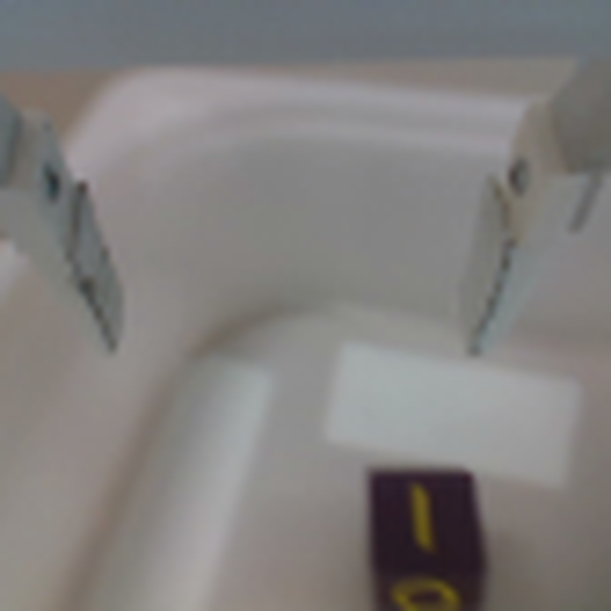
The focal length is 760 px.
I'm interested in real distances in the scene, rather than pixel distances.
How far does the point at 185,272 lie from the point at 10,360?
3.65 inches

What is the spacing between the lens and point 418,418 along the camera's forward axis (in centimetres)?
30.3

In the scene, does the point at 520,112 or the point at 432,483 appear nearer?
the point at 432,483

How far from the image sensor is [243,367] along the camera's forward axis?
12.78 inches

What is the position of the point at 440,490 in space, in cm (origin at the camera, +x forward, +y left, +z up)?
(23.3, -3.9, -5.6)

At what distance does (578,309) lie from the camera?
319mm

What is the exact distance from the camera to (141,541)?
278mm

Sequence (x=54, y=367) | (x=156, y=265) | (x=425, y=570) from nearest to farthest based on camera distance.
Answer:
(x=425, y=570)
(x=54, y=367)
(x=156, y=265)

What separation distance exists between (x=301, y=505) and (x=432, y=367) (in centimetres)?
8.1

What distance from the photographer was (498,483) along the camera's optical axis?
28.3 centimetres

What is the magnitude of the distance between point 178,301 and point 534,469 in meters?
0.161

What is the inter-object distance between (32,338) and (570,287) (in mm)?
208

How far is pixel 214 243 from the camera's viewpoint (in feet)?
1.076

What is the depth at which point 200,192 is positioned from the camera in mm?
313

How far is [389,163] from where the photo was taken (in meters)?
0.298

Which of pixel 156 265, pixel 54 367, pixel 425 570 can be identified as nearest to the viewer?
pixel 425 570

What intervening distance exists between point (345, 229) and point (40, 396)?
138 mm

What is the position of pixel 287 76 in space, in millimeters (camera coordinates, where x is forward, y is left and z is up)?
(308, 10, 93)

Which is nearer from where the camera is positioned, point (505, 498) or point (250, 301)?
point (505, 498)

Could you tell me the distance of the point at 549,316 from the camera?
0.324 meters

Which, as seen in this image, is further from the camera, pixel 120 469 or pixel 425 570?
pixel 120 469

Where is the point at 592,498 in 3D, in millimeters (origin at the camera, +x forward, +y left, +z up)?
(277, -101, -69)

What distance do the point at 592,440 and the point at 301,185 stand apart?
0.151 m
